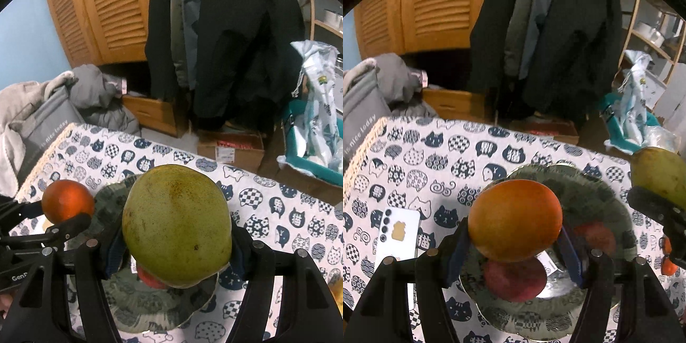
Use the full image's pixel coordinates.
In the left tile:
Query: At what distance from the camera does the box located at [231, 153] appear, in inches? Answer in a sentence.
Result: The camera sees the box located at [231, 153] at a depth of 23.0 inches.
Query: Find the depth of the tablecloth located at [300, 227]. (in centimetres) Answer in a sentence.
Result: The camera sees the tablecloth located at [300, 227] at a depth of 20.0 centimetres.
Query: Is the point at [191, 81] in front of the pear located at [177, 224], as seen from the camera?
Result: no
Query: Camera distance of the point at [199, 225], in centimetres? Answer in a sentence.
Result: Relative to the camera, the point at [199, 225] sits at a depth of 6.8 centimetres.
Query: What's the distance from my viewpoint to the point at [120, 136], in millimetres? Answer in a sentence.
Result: Relative to the camera, the point at [120, 136] sits at a depth of 367 millimetres.
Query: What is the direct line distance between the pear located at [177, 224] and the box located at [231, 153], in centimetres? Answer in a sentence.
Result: The distance from the pear located at [177, 224] to the box located at [231, 153] is 57.1 centimetres.
